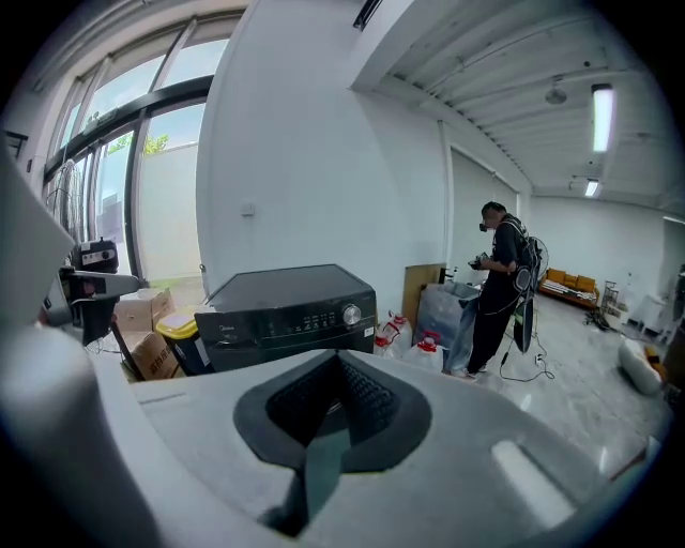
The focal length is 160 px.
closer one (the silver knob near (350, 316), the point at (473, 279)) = the silver knob near (350, 316)
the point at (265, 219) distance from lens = 102 centimetres
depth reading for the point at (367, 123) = 107 centimetres
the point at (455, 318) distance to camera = 119 centimetres
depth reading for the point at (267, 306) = 43 centimetres
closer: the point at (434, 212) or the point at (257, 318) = the point at (257, 318)
